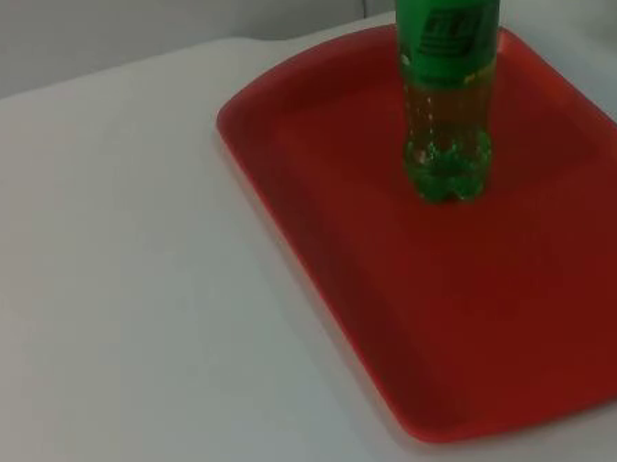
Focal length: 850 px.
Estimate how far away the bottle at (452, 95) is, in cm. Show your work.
True span ≈ 5.3 cm
Endpoints: (404, 95), (490, 95)
Apparent span = 490 - 404 = 86 px
Depth = focal length × true span / apparent span = 850 × 5.3 / 86 = 52.4 cm
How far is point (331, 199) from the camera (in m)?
0.589
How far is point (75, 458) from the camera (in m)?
0.461
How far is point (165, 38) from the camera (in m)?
0.708
